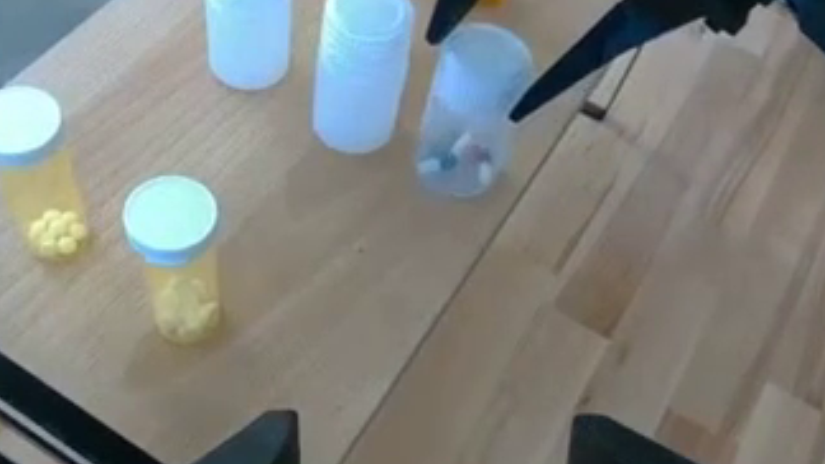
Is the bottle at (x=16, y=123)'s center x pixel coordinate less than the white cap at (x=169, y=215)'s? yes
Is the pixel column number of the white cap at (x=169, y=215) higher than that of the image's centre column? no
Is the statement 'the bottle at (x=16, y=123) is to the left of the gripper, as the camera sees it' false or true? true
